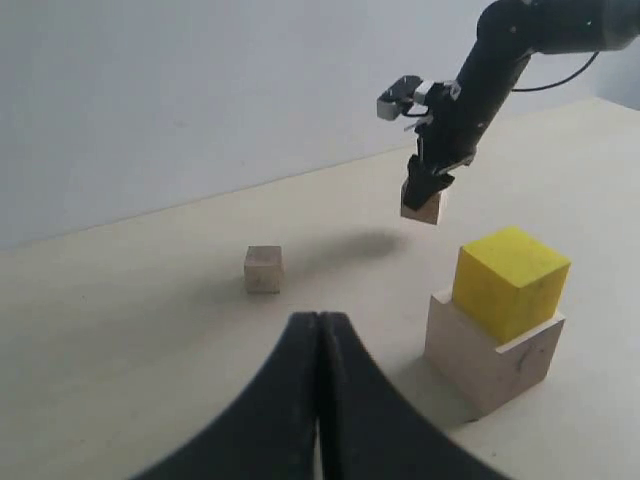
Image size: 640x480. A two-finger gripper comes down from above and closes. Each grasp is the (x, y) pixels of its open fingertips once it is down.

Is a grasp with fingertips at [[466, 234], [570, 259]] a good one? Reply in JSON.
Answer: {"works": false, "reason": "slips"}

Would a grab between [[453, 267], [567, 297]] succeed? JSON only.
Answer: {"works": true}

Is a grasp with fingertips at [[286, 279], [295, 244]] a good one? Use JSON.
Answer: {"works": false, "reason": "finger_hits_object"}

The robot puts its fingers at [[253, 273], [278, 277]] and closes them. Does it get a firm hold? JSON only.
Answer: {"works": false, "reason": "too_narrow"}

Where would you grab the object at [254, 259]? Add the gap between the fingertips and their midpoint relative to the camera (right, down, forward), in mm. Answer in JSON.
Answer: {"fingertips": [[239, 275], [292, 277]], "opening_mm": 63, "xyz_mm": [-62, 69, 581]}

